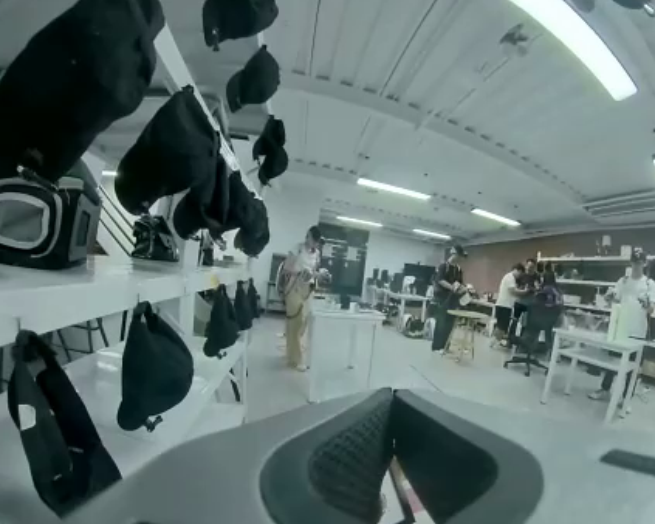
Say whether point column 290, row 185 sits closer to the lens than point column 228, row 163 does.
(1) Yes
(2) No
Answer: 2
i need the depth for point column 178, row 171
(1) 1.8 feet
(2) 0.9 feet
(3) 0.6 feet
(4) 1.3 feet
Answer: 4
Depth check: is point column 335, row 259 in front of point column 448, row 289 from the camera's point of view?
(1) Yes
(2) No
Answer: 2
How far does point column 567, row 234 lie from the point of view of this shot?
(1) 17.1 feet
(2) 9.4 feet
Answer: 2
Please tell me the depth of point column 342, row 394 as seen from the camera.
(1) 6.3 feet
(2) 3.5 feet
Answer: 1
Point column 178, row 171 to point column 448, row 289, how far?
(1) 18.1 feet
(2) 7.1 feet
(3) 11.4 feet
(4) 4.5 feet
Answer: 3
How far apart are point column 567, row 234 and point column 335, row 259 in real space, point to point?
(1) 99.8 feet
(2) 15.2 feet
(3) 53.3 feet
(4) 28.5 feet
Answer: 2
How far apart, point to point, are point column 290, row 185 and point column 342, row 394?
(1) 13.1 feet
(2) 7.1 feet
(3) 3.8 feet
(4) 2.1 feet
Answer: 1
